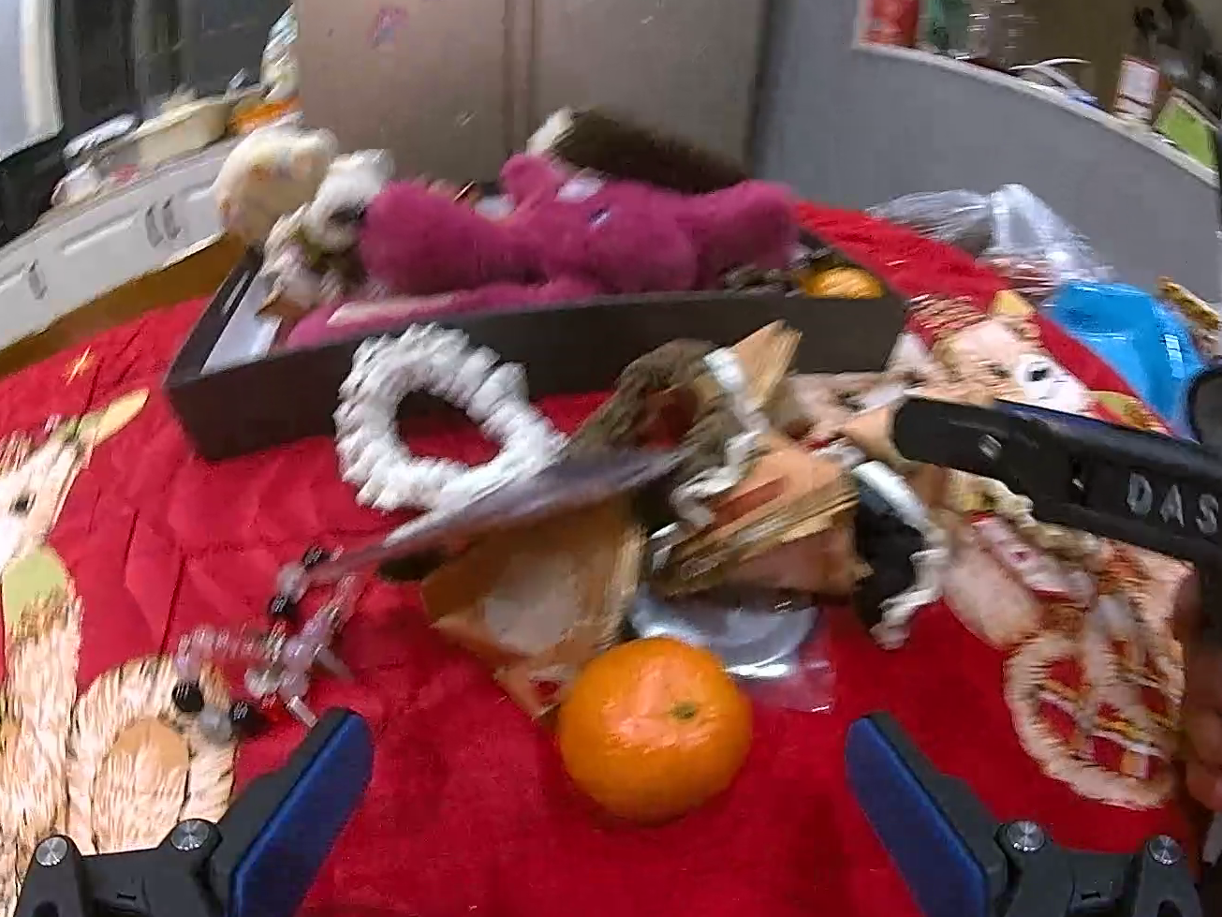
The z-distance from the camera to the round orange mandarin is 10.1 cm.
The depth of the white frilly scrunchie is 18.8 cm.
In reality, the round orange mandarin is 3.7 cm wide.
